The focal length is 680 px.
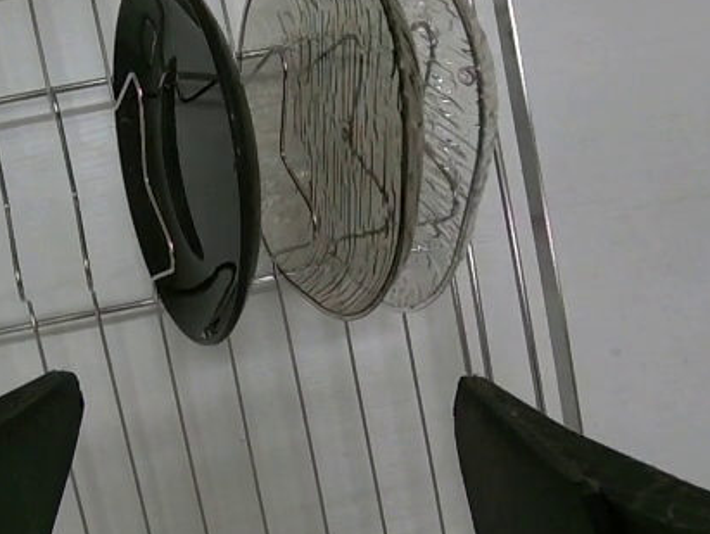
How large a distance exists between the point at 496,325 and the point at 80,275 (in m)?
0.226

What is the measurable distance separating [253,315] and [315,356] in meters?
0.040

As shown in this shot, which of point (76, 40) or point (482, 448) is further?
point (76, 40)

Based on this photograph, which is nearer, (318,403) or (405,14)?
(405,14)

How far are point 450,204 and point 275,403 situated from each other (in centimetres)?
17.1

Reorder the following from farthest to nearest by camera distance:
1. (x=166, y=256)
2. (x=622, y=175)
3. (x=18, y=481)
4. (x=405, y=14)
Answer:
(x=622, y=175) → (x=166, y=256) → (x=405, y=14) → (x=18, y=481)

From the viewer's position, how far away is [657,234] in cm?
39.5

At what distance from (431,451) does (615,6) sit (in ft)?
0.858

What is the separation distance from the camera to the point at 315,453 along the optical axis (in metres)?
0.365

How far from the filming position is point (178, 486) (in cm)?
35.2

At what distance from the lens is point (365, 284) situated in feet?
0.858

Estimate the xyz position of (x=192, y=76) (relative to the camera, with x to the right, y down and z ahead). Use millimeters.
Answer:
(-57, -66, 238)

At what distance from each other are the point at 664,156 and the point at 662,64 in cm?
4.9

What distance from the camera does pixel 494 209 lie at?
1.246 feet

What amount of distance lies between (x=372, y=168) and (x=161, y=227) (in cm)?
10.3

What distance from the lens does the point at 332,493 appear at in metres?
0.367

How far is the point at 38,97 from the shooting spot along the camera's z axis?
1.110 ft

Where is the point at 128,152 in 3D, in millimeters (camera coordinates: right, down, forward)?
(-107, -54, 315)

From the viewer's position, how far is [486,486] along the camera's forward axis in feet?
0.404

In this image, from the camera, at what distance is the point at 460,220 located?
24.2cm

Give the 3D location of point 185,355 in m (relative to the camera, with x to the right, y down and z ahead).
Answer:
(-0.090, 0.047, 0.353)

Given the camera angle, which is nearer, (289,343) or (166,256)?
(166,256)

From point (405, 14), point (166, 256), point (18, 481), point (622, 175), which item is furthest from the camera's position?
point (622, 175)
